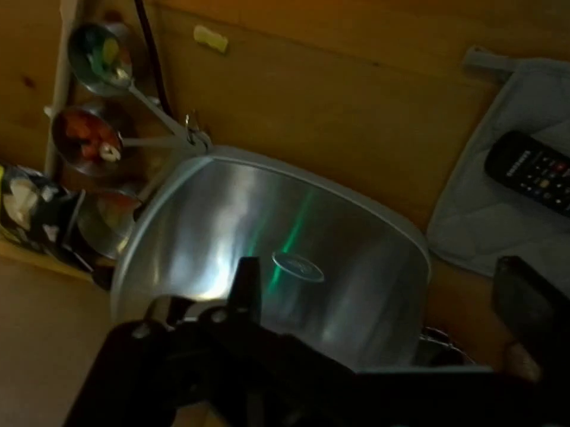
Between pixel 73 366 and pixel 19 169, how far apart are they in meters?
0.215

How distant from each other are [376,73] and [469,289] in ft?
0.809

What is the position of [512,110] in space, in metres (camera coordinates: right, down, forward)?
(0.184, -0.084, 0.348)

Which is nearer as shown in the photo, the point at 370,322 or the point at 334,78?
the point at 370,322

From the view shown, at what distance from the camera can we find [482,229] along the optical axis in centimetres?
40.8

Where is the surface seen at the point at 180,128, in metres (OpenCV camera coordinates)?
(-0.094, -0.077, 0.397)

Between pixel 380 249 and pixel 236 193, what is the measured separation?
137 mm

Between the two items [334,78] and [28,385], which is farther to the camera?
[28,385]

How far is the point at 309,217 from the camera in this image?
38.4 centimetres

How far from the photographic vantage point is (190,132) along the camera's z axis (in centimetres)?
39.9

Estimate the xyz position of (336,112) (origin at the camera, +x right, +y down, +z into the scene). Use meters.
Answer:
(0.047, -0.090, 0.389)

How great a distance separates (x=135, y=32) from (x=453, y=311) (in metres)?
0.424

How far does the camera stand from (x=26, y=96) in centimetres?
45.0

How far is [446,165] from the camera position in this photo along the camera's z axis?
0.392 metres

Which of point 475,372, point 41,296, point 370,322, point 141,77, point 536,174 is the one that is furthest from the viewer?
point 41,296

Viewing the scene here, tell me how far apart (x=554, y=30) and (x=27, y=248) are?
565 mm

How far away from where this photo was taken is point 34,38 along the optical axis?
1.357 ft

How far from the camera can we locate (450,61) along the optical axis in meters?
0.347

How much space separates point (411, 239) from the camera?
1.274 feet

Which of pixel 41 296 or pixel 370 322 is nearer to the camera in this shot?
pixel 370 322

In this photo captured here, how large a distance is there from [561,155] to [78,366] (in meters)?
0.471

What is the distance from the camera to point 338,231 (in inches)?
14.83

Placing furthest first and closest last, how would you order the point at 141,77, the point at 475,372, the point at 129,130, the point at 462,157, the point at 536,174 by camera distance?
the point at 129,130, the point at 141,77, the point at 462,157, the point at 536,174, the point at 475,372
